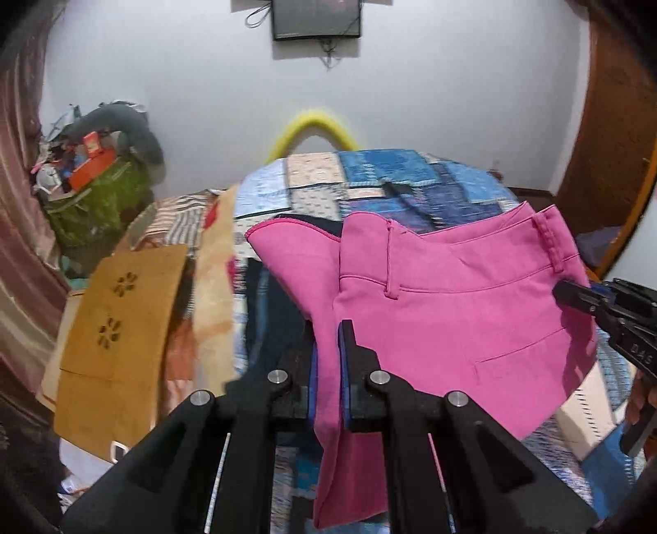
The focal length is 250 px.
far object the surface at (471, 83) vs the bright pink fabric pants @ (452, 312) = The surface at (471, 83).
true distance the surface at (170, 272) to the bright pink fabric pants @ (452, 312) = 55.7 cm.
measured depth of the surface at (121, 307) = 41.2 cm.
range to the surface at (153, 396) = 30.2 cm.
depth reading for the surface at (170, 272) = 48.7 cm.
the surface at (385, 103) to the surface at (486, 329) dist = 134.5 cm.
the surface at (532, 277) or the surface at (385, 103) farther away = The surface at (385, 103).
the surface at (532, 277) to the surface at (153, 396) straight line = 52.3 cm.
